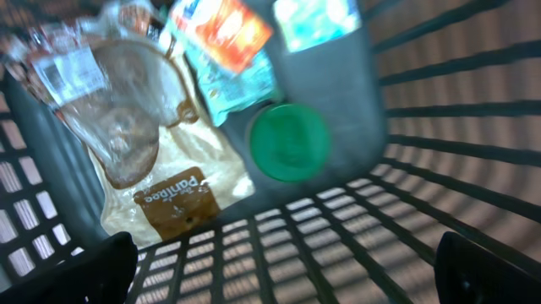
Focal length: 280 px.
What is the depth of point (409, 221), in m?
0.218
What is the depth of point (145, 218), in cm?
28.0
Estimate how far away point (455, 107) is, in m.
0.220
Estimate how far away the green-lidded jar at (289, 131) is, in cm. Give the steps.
Physical size ≈ 6.5 cm
Edges: (289, 104), (289, 181)
Size in pixels = 181 - 104 = 77 px
Distance = focal length · physical size / size in pixels = 280 · 6.5 / 77 = 23.6 cm
